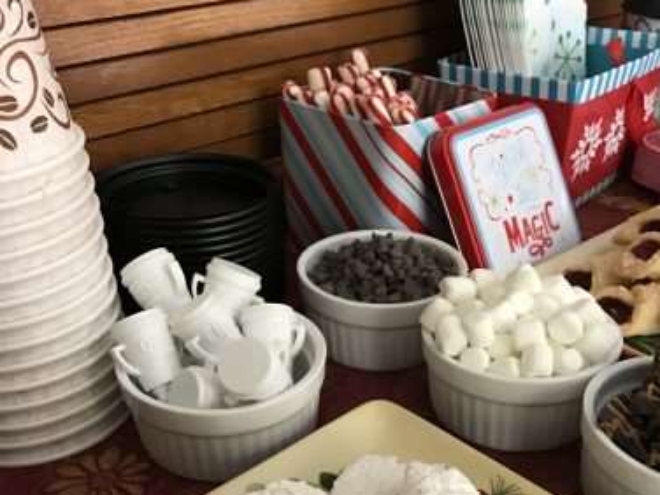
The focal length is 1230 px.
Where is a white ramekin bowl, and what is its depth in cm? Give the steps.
Location: (230, 427)
Edge pixels: (146, 448), (320, 394)
Size in pixels = √((320 - 146)² + (448 - 394)²) = 182 px
Actual size ≈ 8.7 cm
Depth = focal length · actual size / size in pixels = 1230 · 8.7 / 182 = 58.8 cm
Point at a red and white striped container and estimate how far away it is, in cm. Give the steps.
Location: (369, 162)
Edge pixels: (286, 204), (495, 100)
Size in pixels = √((495 - 286)² + (204 - 100)²) = 233 px
Actual size ≈ 14.2 cm
Depth = focal length · actual size / size in pixels = 1230 · 14.2 / 233 = 75.0 cm
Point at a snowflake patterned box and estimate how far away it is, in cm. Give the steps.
Location: (588, 100)
Edge pixels: (443, 78), (655, 99)
Size in pixels = √((655 - 443)² + (99 - 78)²) = 213 px
Actual size ≈ 15.0 cm
Depth = focal length · actual size / size in pixels = 1230 · 15.0 / 213 = 86.6 cm
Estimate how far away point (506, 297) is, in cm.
62.0
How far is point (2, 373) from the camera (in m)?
0.567
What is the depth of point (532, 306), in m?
0.621
